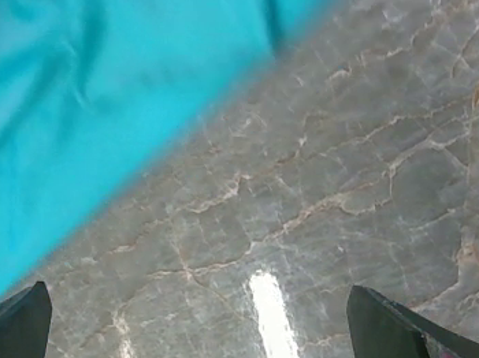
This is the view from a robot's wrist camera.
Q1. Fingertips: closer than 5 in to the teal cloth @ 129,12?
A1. no

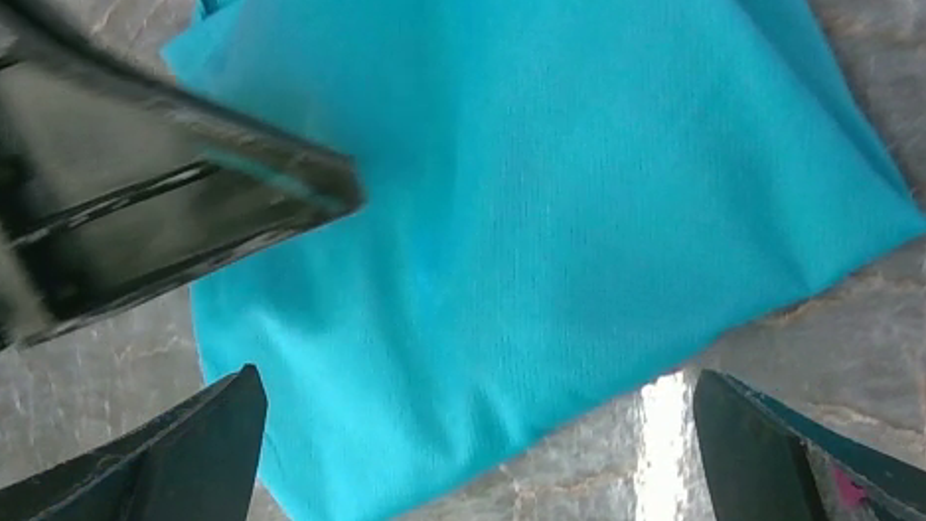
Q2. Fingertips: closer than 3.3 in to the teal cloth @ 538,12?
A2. no

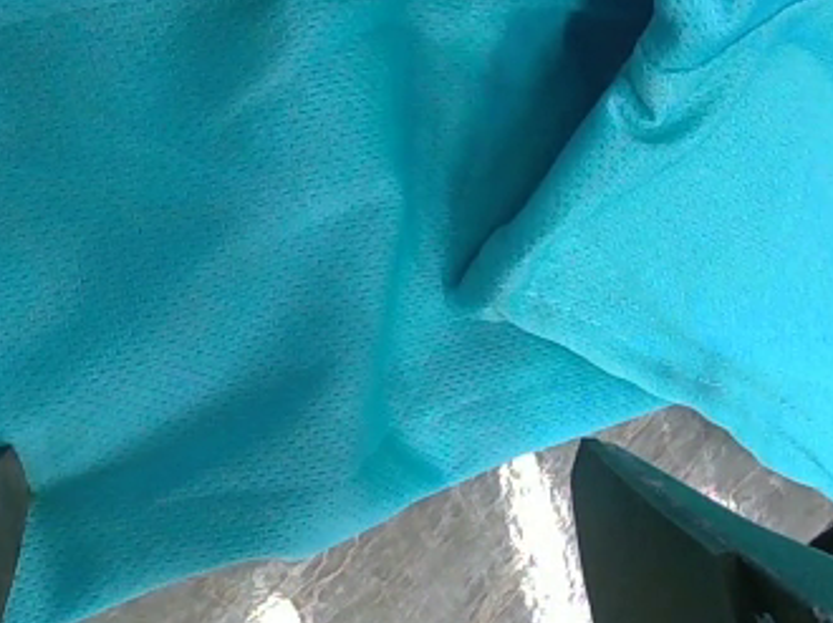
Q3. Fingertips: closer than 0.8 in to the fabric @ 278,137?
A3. no

